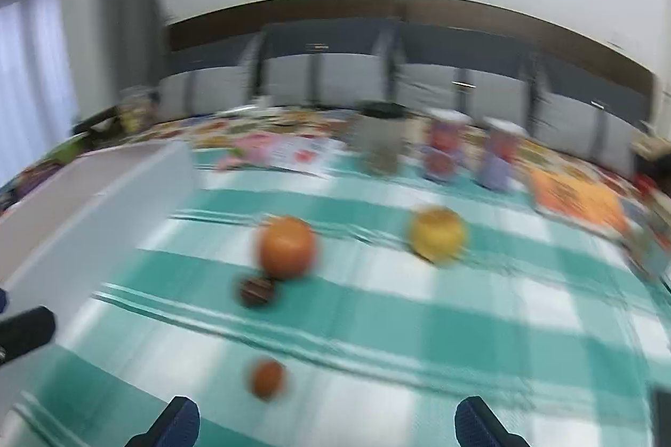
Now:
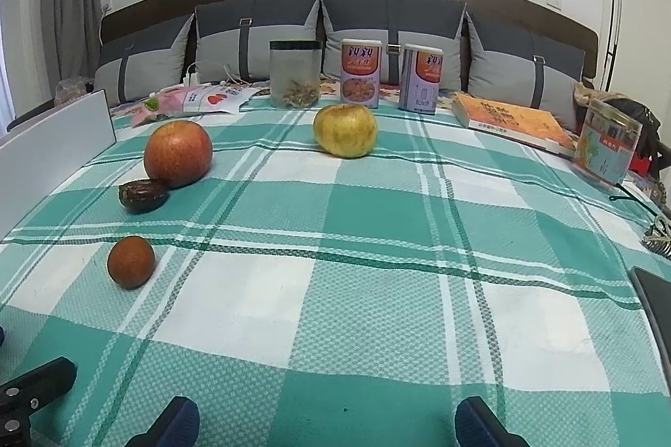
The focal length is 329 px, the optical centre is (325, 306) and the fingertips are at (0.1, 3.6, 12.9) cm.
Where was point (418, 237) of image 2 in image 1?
[490, 365]
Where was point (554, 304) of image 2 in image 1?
[579, 434]
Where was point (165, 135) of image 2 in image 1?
[276, 234]
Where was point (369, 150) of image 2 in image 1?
[454, 253]
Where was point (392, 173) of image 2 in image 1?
[472, 285]
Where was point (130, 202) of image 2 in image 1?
[247, 300]
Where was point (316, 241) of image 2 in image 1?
[414, 369]
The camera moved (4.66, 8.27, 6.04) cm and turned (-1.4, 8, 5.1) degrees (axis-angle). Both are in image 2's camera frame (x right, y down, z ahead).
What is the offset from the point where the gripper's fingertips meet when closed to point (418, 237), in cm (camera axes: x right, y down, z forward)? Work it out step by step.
Match in image 1: (490, 365)
Lens distortion: too large to triangulate
Depth ≈ 21.5 cm
Right of the camera ≈ 6.4 cm
Down from the camera ≈ -4.8 cm
Offset = (right, down, depth) - fingertips = (6.4, -4.8, 21.5) - (0.1, 3.6, 12.9) = (6.3, -8.4, 8.6) cm
Would the fingertips close on that exact spot? no
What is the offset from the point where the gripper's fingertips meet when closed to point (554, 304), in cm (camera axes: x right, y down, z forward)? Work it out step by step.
Match in image 1: (579, 434)
Lens distortion: too large to triangulate
Depth ≈ 17.2 cm
Right of the camera ≈ 14.6 cm
Down from the camera ≈ -0.1 cm
Offset = (right, down, depth) - fingertips = (14.6, -0.1, 17.2) - (0.1, 3.6, 12.9) = (14.5, -3.7, 4.3) cm
Would the fingertips close on that exact spot? no
